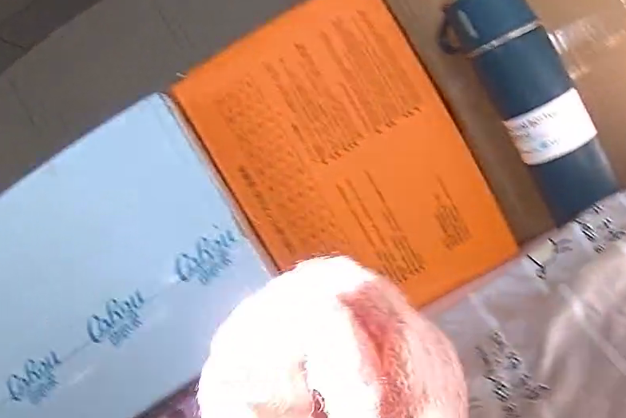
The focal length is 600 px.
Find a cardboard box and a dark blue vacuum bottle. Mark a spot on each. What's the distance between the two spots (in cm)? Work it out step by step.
Cardboard box: pixel (321, 119), depth ≈ 47.0 cm
Dark blue vacuum bottle: pixel (489, 21), depth ≈ 37.9 cm
Offset across the image ≈ 13.1 cm
Depth offset = 47.0 - 37.9 = 9.1 cm
Total distance = sqrt(offset across the image^2 + depth offset^2) = sqrt(13.1^2 + 9.1^2) = 16.0 cm
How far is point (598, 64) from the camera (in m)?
0.450
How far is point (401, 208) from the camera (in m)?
0.489
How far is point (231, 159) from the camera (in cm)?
48.0
